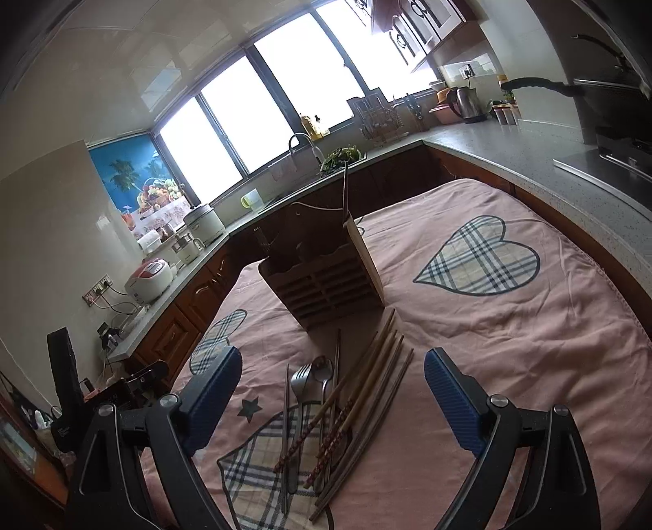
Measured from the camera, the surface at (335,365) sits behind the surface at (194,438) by 25.3cm.
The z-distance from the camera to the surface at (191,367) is 49.0cm.
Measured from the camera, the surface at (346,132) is 165.9cm away.
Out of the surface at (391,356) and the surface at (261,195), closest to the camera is the surface at (391,356).
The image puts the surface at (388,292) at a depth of 39.2cm.
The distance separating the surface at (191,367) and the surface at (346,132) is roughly 181.0cm.
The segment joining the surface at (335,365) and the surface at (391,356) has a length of 7.7cm.
